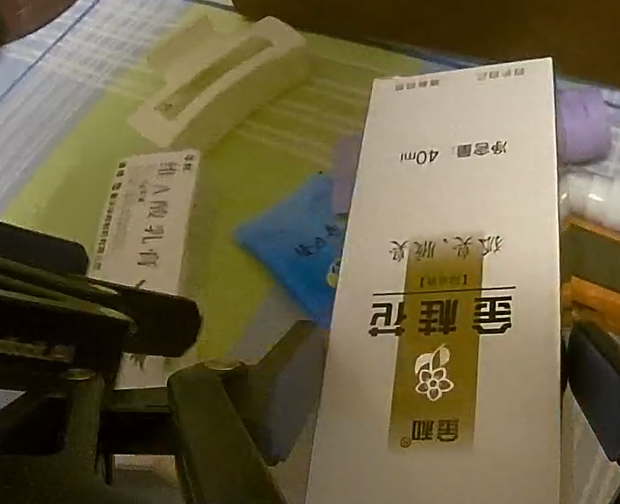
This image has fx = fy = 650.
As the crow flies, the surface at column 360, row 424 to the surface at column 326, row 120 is 19 centimetres.
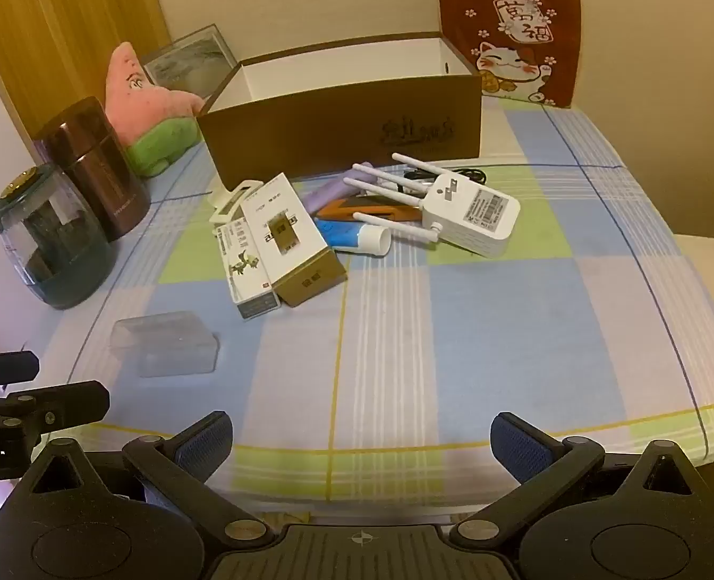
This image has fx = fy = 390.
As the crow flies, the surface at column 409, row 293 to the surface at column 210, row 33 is 77 centimetres.
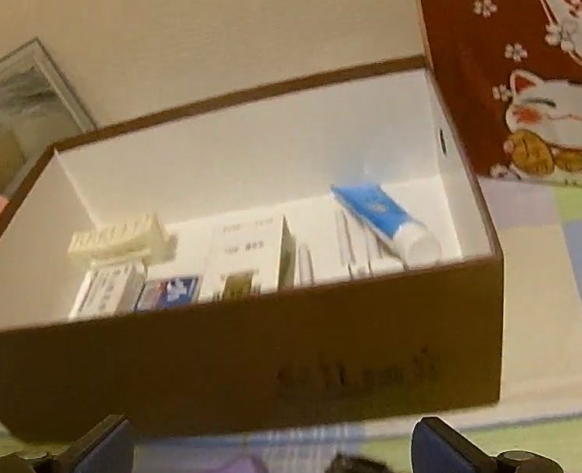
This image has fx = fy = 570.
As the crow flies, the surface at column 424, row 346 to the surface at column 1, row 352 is 24 centimetres.
